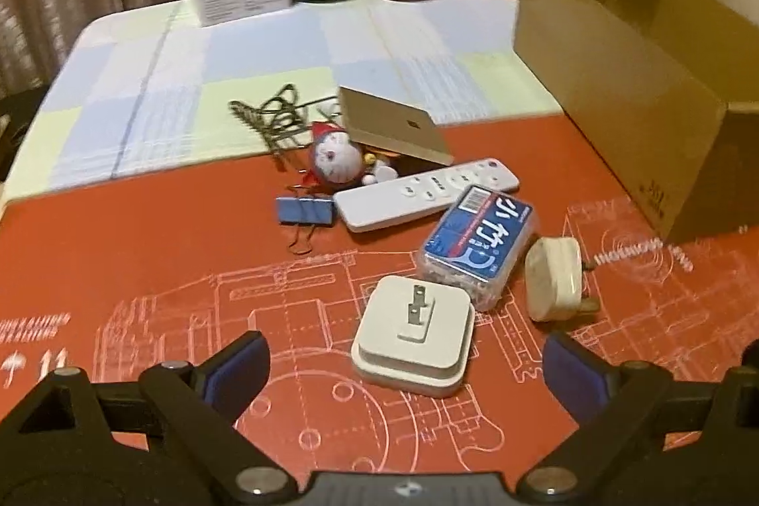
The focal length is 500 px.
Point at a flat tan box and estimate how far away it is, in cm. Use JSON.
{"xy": [398, 126], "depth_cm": 39.6}
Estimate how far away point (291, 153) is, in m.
0.421
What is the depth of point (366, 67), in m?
0.532
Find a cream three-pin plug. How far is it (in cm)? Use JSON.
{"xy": [554, 279], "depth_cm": 28.0}
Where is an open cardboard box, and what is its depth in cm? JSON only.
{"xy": [679, 97], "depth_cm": 30.7}
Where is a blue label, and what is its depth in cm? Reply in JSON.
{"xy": [481, 242], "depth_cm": 31.1}
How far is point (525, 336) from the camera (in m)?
0.297
